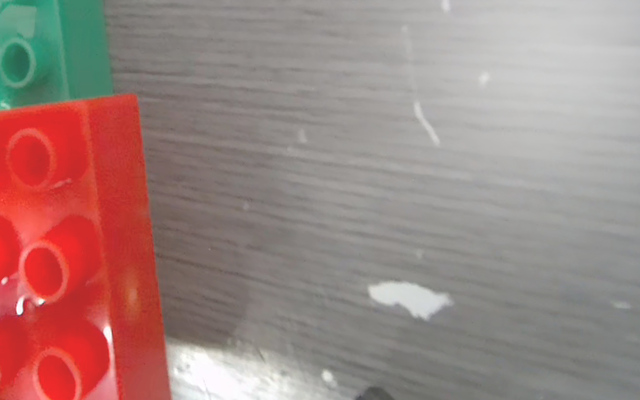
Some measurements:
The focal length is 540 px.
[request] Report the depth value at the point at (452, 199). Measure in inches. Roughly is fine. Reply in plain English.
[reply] Seen from the camera, the point at (452, 199) lies at a depth of 4 inches.
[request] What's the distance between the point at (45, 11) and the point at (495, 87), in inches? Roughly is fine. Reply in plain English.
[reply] Measured point to point, the point at (45, 11) and the point at (495, 87) are 3 inches apart.
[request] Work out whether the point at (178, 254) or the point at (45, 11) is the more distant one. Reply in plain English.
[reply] Comparing the point at (45, 11) and the point at (178, 254), the more distant object is the point at (178, 254).
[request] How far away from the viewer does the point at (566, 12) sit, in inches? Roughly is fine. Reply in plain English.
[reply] As far as I can tell, the point at (566, 12) is 4 inches from the camera.
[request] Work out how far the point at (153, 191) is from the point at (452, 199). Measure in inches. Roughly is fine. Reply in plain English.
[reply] The point at (153, 191) and the point at (452, 199) sit about 2 inches from each other.
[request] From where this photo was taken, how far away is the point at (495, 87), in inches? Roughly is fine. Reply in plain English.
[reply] The z-distance from the camera to the point at (495, 87) is 4 inches.
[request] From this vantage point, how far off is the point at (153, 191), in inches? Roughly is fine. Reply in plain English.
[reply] The estimated depth of the point at (153, 191) from the camera is 5 inches.
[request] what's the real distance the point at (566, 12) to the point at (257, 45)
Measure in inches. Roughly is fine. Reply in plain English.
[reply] A straight line from the point at (566, 12) to the point at (257, 45) would be 2 inches long.
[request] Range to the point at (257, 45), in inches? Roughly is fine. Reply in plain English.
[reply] The point at (257, 45) sits 4 inches from the camera.
